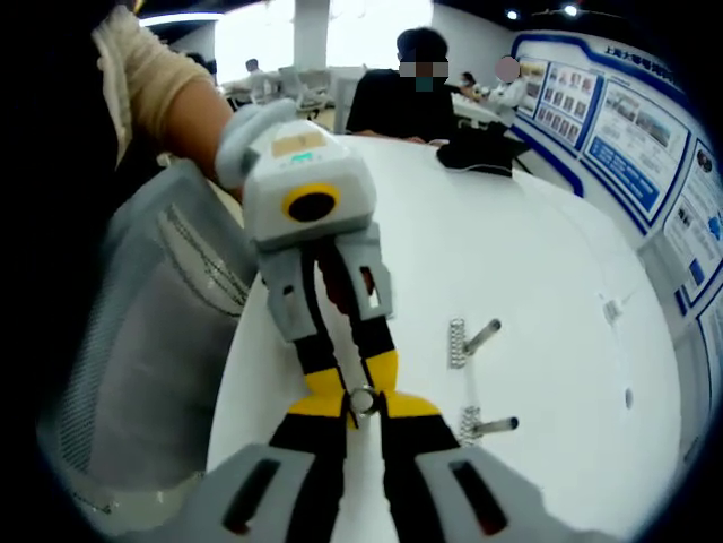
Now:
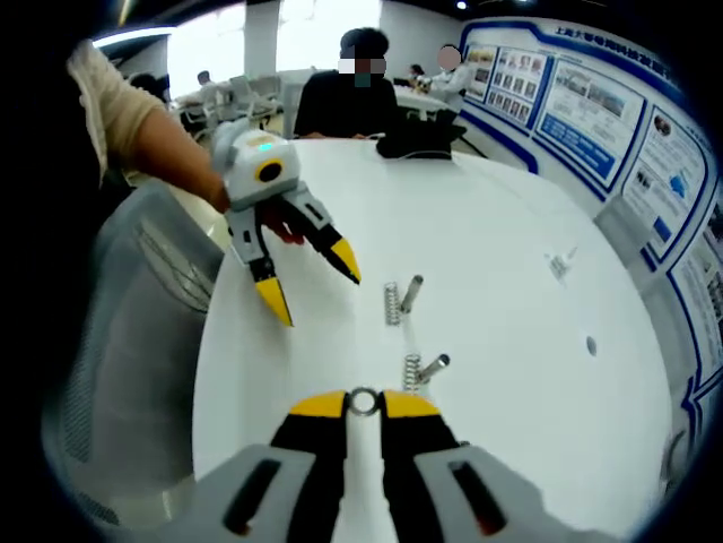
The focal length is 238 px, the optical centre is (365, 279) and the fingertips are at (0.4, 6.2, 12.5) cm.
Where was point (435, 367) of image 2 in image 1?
[500, 427]
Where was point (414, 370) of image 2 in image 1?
[470, 422]
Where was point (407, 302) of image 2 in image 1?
[473, 345]
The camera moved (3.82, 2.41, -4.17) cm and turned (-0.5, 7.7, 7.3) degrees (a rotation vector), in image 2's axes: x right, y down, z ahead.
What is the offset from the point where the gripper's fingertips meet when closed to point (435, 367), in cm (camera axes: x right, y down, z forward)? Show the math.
Same point in image 1: (500, 427)
Lens distortion: too large to triangulate
Estimated depth ≈ 19.4 cm
Right of the camera ≈ 6.2 cm
Down from the camera ≈ 7.8 cm
Offset = (right, down, depth) − fingertips = (6.2, 7.8, 19.4) − (0.4, 6.2, 12.5) = (5.8, 1.6, 6.9) cm
Between the fingers? no
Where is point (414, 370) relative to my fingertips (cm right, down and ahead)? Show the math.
Same point in image 1: (470, 422)
Lens distortion: too large to triangulate
Estimated depth ≈ 23.5 cm
Right of the camera ≈ 5.1 cm
Down from the camera ≈ 9.6 cm
Offset = (right, down, depth) − fingertips = (5.1, 9.6, 23.5) − (0.4, 6.2, 12.5) = (4.7, 3.4, 11.0) cm
Between the fingers? no
